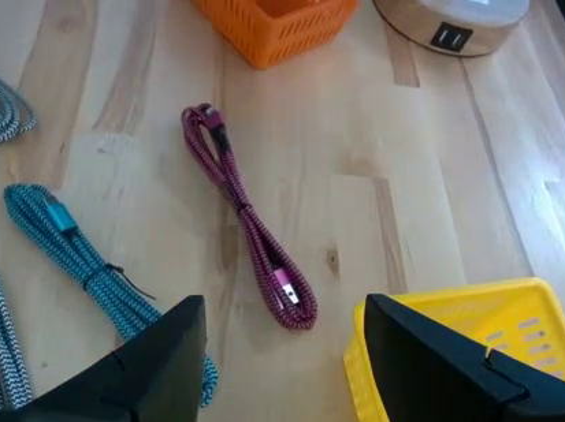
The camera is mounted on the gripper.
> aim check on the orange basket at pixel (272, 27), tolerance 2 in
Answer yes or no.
No
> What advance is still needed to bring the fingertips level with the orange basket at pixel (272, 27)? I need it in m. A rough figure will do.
0.25 m
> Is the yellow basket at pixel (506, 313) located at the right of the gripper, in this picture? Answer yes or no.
Yes
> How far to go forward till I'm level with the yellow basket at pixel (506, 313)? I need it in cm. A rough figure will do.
12 cm
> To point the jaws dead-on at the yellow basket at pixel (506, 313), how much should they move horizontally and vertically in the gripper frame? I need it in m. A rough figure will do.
Right 0.13 m / down 0.07 m
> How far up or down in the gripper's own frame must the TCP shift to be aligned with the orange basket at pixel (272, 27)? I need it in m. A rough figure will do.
Up 0.09 m
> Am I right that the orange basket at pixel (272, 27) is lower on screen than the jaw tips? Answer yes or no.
No
